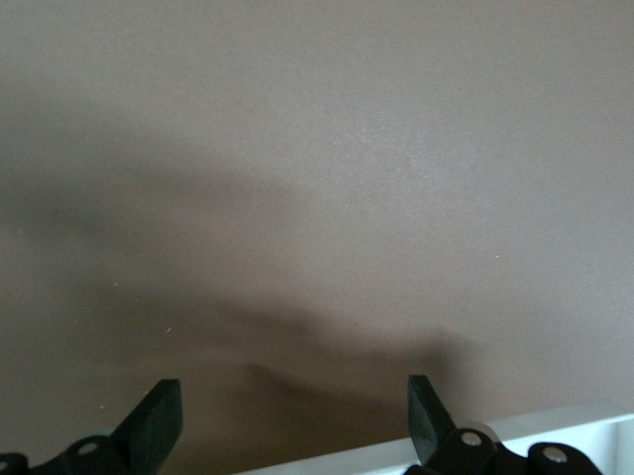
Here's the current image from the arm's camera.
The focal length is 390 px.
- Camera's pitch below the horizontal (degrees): 76
